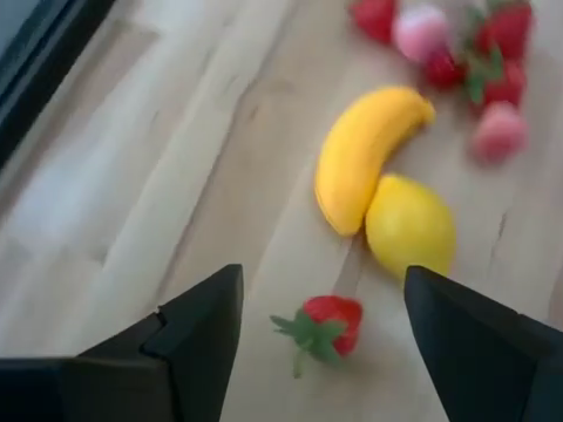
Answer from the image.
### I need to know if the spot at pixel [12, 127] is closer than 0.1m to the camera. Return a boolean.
False

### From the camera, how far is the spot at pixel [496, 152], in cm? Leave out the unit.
21.0

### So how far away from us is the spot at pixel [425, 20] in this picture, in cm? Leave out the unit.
22.6

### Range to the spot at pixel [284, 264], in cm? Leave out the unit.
21.7

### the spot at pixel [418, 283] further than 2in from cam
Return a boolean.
True

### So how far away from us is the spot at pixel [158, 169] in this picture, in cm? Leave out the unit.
24.5

